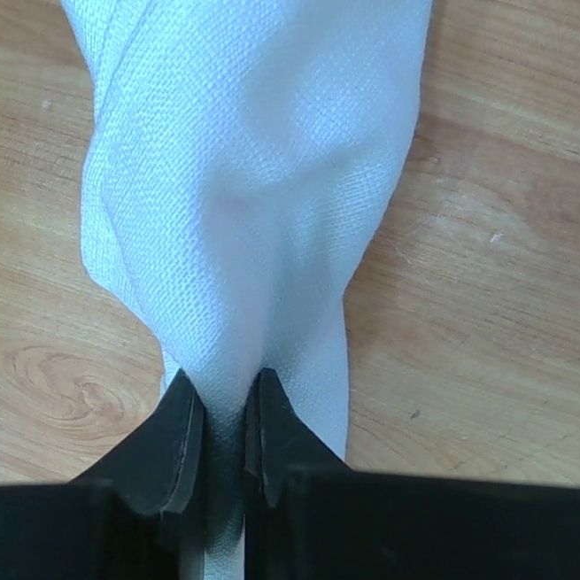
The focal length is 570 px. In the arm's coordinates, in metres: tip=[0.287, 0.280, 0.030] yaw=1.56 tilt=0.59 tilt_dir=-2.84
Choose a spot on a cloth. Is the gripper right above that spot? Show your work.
Cloth: at (256, 91)
Going straight down, the gripper lands at: (234, 358)
Offset right in the picture: about 0.012 m
Offset up in the picture: about 0.069 m
Picture right, in the arm's axes = (cos(yaw), sin(yaw)) = (cos(1.56), sin(1.56)) = (0.011, 1.000)
Picture up, in the arm's axes = (-sin(yaw), cos(yaw)) = (-1.000, 0.011)
Move = offset right * picture right + offset up * picture up = 0.012 * (0.011, 1.000) + 0.069 * (-1.000, 0.011) = (-0.069, 0.013) m
Goal = tip + move = (0.287, 0.280) + (-0.069, 0.013) = (0.218, 0.293) m
Length of the move = sqrt((-0.069)^2 + 0.013^2) = 0.070 m
Lined up (within 0.02 m)? 0.070 >= 0.02, so no
